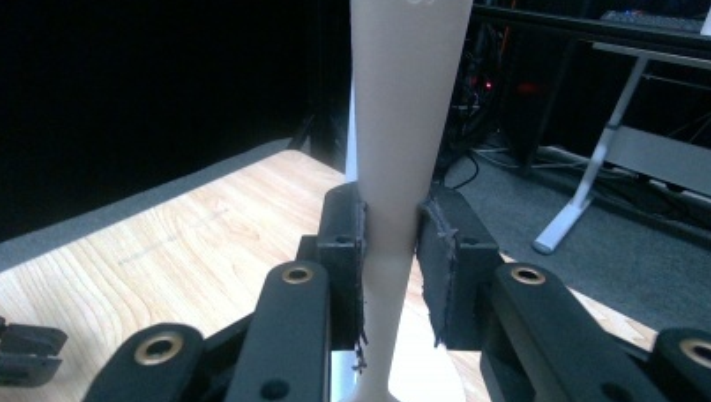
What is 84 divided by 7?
84 divided by 7 is 12.
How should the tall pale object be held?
Gently, from both sides
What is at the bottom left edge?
It is part of a black, jaw-like device resting over the wooden surface.
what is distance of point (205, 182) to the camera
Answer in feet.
5.1 feet
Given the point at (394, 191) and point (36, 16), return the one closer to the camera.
The point at (394, 191)
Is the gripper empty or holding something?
Holding something
